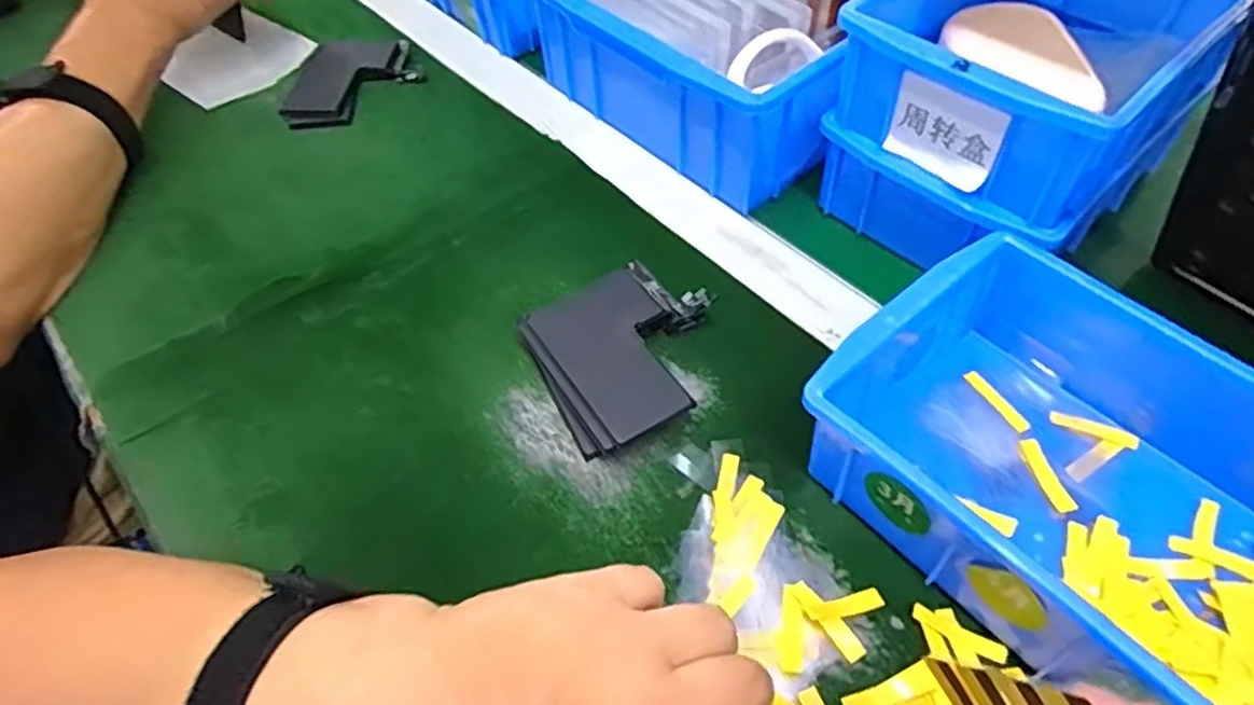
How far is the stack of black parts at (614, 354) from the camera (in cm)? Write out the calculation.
Edge pixels: (545, 387), (711, 298)
True size ≈ 9.2 cm
Apparent size = √((711 - 545)² + (387 - 298)²) = 188 px
Focal length ≈ 750 px
Depth = focal length · true size / apparent size = 750 · 9.2 / 188 = 36.7 cm
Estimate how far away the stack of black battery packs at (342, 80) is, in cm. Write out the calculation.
Edge pixels: (282, 117), (406, 41)
True size ≈ 10.4 cm
Apparent size = √((406 - 282)² + (117 - 41)²) = 145 px
Depth = focal length · true size / apparent size = 750 · 10.4 / 145 = 53.8 cm
